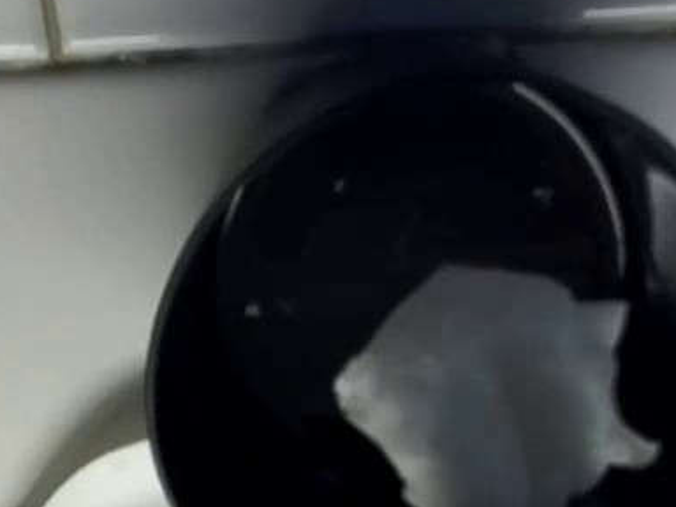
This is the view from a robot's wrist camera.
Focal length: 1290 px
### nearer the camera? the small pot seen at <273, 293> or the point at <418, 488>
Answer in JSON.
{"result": "point at <418, 488>"}

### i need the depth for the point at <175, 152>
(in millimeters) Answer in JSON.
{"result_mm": 214}

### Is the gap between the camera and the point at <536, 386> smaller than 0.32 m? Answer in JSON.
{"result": true}

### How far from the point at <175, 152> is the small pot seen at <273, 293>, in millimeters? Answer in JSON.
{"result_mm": 29}

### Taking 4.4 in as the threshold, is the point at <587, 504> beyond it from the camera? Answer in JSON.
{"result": true}

